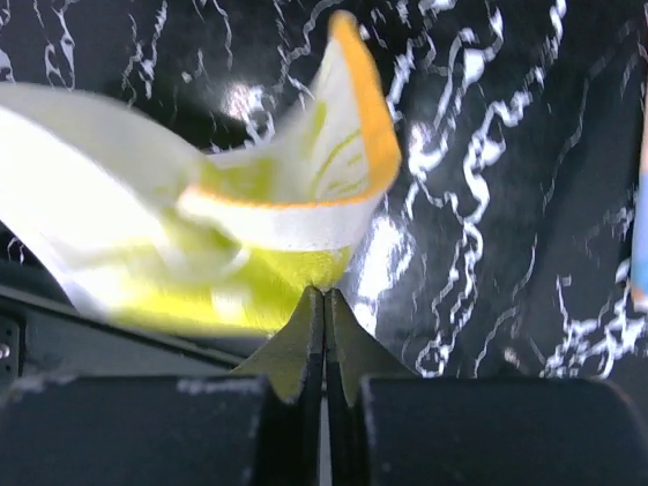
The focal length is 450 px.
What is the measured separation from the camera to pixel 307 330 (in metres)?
0.105

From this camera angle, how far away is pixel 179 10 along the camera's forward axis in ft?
1.076

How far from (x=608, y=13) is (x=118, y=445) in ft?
1.205

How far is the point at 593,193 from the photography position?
1.064 feet

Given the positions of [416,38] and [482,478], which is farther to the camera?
[416,38]

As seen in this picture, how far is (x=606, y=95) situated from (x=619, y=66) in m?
0.019

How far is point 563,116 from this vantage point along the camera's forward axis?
312 millimetres

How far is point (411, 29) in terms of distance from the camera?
1.017ft

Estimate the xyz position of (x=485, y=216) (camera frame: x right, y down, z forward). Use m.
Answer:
(0.122, -0.020, 0.340)

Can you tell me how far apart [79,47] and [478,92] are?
303 millimetres

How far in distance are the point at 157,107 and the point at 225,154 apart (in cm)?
7.1

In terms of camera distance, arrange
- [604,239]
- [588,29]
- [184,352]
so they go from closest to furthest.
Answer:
[588,29] < [604,239] < [184,352]

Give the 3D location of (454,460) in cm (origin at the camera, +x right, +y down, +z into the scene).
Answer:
(0.9, 1.5, 3.0)

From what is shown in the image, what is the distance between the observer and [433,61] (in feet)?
1.031

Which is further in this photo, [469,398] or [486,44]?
[486,44]

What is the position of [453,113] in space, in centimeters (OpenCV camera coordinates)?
(9.3, -9.3, 32.2)

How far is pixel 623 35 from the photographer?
0.293 meters

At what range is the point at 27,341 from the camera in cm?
43.3

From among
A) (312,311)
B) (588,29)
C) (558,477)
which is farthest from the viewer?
(588,29)

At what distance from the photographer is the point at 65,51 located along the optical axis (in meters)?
0.348

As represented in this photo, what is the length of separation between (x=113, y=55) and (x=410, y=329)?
0.319 metres

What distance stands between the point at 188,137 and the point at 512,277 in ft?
0.905
